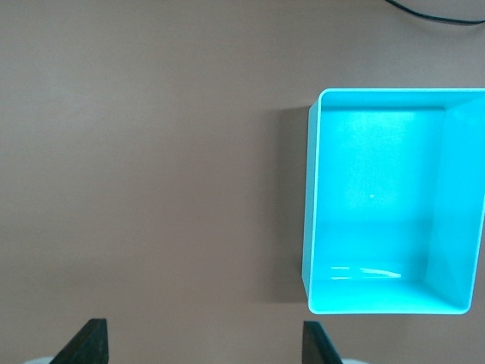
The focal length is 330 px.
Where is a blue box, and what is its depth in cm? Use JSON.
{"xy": [398, 158], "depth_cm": 54.6}
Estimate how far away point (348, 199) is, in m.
0.561
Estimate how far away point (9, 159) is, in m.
0.555
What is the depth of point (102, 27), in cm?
51.5
